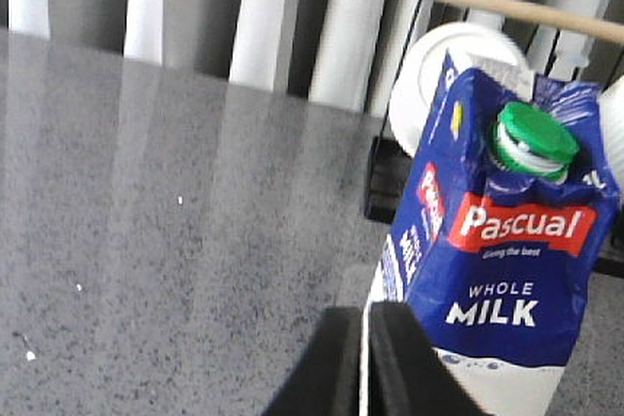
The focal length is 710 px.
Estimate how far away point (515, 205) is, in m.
0.242
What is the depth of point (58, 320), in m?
0.384
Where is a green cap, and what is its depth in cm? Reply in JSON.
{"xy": [533, 138], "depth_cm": 24.2}
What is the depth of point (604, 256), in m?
0.563
